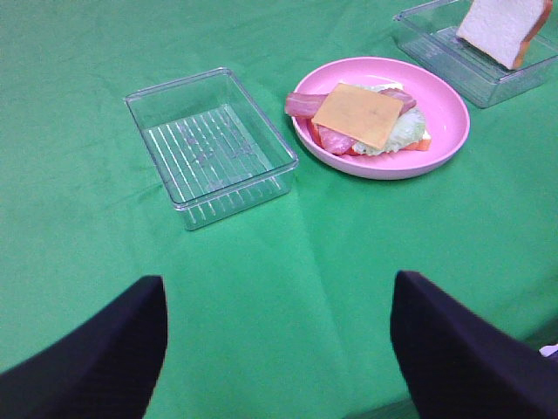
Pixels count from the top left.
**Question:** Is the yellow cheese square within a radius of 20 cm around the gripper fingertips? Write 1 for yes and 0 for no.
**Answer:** 0

